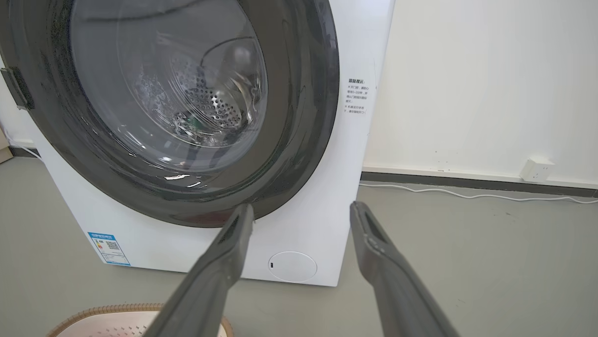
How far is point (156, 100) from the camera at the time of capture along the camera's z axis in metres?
0.374

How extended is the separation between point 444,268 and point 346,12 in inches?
25.20

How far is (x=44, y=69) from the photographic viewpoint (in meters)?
0.322

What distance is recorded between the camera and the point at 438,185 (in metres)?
0.916

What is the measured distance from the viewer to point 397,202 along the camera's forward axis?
2.731ft

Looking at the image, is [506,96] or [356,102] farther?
[506,96]

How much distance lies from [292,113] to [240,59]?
0.363ft

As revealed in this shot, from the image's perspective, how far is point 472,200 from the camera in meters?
0.837

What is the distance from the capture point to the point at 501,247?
66.8 cm

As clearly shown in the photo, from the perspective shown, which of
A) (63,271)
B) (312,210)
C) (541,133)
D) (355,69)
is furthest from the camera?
(541,133)

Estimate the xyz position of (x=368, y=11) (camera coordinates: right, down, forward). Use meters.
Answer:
(0.081, -0.182, 0.276)

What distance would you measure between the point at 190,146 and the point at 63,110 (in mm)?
193

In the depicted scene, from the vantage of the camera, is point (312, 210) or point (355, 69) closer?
point (355, 69)

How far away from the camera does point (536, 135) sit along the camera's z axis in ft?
2.632

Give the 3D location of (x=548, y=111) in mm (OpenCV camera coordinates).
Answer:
(819, -186, 757)

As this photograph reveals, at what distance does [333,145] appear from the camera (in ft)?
1.180

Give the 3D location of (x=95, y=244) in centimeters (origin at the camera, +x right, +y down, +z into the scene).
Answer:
(-47.6, 17.9, 54.4)

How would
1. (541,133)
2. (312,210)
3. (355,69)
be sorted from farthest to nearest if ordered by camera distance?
1. (541,133)
2. (312,210)
3. (355,69)

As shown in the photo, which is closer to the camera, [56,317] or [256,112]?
[256,112]

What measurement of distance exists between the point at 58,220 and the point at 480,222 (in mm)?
1357

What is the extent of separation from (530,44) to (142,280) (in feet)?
4.026

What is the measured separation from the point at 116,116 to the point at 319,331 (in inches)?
21.56

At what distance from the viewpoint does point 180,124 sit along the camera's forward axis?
390mm
